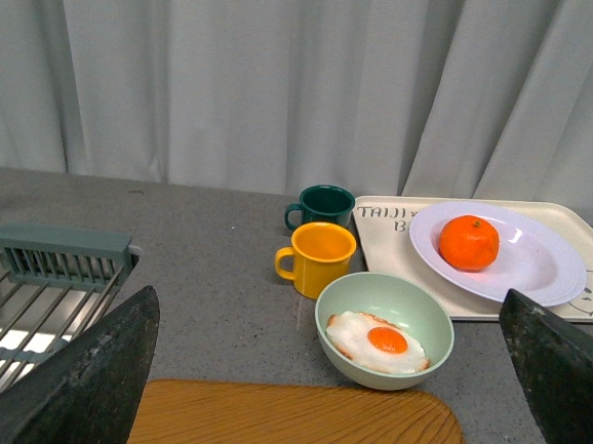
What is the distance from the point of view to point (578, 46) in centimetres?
53.6

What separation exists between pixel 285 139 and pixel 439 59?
249 millimetres

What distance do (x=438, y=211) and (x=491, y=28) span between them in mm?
259

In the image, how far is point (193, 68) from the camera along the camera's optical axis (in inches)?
23.51

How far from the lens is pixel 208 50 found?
582mm

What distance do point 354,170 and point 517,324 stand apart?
58.6 centimetres

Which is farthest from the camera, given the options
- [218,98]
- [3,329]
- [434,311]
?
[218,98]

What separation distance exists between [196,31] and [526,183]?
1.834 feet

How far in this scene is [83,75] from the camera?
60.3cm

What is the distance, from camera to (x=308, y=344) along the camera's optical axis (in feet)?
1.42

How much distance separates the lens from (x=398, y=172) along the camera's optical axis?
26.00 inches

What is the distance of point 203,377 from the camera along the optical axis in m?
0.39

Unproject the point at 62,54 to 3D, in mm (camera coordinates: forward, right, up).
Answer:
(619, -360, 257)

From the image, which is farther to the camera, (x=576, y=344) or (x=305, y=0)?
(x=305, y=0)

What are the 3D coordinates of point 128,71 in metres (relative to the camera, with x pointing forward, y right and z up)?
(0.608, -0.251, 0.226)

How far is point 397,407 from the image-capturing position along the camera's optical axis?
1.192ft

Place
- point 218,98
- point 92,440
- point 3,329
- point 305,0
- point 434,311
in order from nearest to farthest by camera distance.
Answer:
point 92,440 < point 434,311 < point 3,329 < point 305,0 < point 218,98

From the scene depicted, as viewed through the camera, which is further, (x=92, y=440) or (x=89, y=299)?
(x=89, y=299)

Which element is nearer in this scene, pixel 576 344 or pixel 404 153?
pixel 576 344

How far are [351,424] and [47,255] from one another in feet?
1.56

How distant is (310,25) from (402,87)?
0.15 meters

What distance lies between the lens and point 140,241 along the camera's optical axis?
22.70 inches

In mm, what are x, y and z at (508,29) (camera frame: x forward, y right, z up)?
(542, 279, 254)
